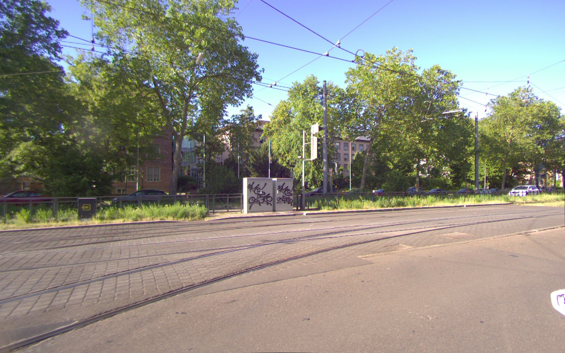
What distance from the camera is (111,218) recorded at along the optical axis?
35.0 feet

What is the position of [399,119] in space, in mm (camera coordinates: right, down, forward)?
(12762, -6267, 32092)

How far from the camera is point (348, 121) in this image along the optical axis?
36230mm

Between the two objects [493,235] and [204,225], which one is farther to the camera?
[204,225]

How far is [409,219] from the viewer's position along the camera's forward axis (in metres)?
11.8

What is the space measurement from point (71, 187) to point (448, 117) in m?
40.0

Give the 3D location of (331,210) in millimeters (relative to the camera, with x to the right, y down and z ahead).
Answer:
(2412, 1577, 14804)

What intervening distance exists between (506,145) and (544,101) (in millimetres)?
12608

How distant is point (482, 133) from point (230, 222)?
49.3 metres

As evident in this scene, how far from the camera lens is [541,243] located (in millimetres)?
7332

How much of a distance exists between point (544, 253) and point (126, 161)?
3596cm

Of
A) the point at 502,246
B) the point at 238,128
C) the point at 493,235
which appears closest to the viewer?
the point at 502,246

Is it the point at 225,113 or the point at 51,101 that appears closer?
the point at 51,101

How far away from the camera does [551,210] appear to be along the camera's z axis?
15.5 m

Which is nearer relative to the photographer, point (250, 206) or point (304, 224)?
point (304, 224)

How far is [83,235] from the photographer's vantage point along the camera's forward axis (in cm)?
821

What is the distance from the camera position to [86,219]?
1021cm

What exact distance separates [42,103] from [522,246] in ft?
79.5

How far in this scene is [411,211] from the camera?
14.7m

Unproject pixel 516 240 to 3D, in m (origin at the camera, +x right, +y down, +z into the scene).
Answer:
(6.15, 1.58, 7.70)

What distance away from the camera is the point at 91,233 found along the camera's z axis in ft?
27.6

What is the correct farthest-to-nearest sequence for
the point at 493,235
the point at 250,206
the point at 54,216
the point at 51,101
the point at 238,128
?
1. the point at 238,128
2. the point at 51,101
3. the point at 250,206
4. the point at 54,216
5. the point at 493,235

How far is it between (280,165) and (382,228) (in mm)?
60144
